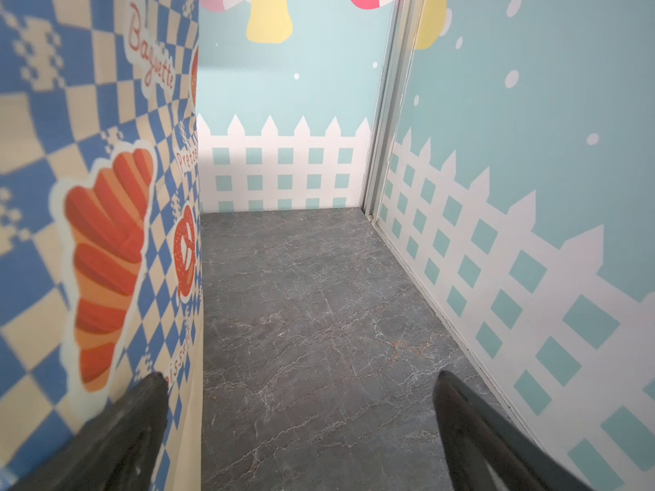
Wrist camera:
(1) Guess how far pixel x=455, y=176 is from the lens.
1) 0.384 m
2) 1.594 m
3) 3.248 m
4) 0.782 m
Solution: 1
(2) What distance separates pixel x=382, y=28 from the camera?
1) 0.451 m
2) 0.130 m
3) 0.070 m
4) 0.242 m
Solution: 1
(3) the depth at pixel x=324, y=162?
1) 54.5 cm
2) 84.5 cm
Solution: 1
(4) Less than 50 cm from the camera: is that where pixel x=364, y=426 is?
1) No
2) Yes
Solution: 2
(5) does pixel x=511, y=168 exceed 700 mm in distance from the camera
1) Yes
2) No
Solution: 2
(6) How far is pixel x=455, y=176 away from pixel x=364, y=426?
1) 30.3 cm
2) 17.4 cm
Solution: 1
